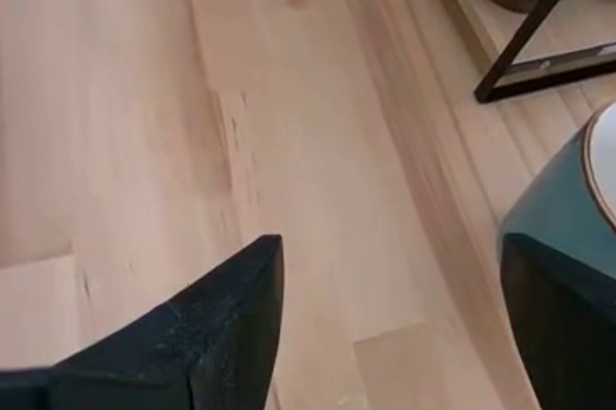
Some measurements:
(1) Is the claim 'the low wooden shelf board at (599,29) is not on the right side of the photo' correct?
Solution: no
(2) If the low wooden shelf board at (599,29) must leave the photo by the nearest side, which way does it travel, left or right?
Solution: right
